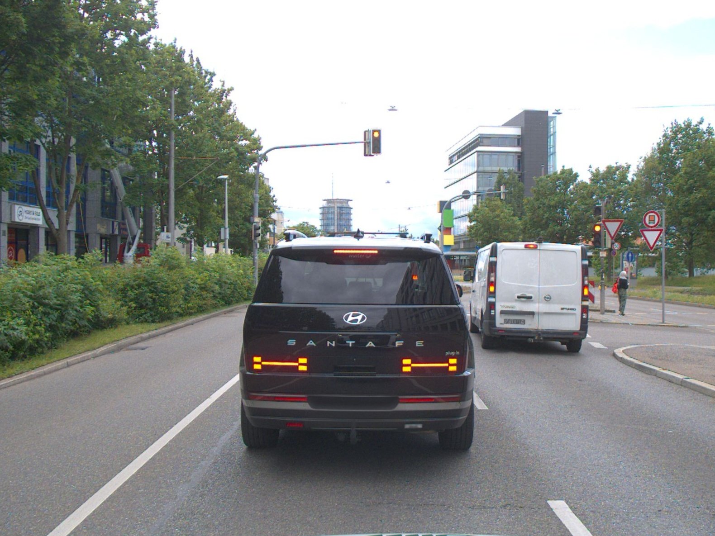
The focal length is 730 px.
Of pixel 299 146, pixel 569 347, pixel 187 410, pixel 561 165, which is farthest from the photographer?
pixel 561 165

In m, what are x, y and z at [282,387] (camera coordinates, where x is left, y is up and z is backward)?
(0.53, -0.81, -5.21)

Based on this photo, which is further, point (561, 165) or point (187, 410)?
point (561, 165)

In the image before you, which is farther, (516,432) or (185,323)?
(185,323)

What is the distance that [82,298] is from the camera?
1414 cm

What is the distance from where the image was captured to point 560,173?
220 feet

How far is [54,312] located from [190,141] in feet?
102

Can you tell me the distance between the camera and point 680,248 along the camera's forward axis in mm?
63708

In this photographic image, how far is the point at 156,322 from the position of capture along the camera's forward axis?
18.2 meters

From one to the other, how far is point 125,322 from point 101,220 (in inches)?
1135

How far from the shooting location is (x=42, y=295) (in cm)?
1233

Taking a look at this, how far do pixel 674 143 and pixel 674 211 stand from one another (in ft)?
66.7

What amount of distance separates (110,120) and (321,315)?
2532cm

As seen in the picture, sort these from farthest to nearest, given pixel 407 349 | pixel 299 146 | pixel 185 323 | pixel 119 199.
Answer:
pixel 119 199 → pixel 299 146 → pixel 185 323 → pixel 407 349

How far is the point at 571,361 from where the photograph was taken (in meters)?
11.8

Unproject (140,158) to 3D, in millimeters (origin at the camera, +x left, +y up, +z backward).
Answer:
(11531, 5539, -39264)

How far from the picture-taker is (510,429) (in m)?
6.81

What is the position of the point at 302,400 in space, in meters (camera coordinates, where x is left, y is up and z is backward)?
(0.39, -0.89, -5.20)

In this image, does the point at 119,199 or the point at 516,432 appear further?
the point at 119,199

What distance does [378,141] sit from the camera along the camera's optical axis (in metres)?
28.3

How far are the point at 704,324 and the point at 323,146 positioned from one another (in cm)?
1522

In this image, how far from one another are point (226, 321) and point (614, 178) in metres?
47.1

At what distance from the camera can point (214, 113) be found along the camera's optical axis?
48270 millimetres
